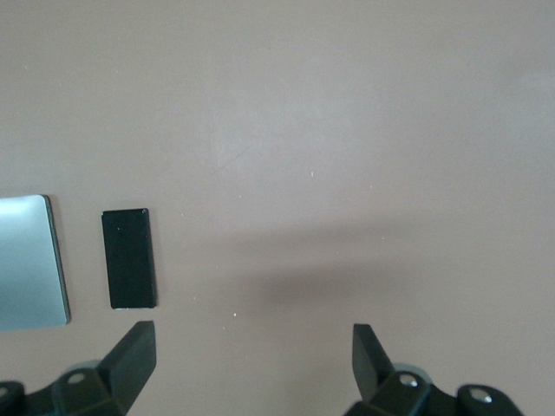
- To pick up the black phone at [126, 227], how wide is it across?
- 7.4 cm.
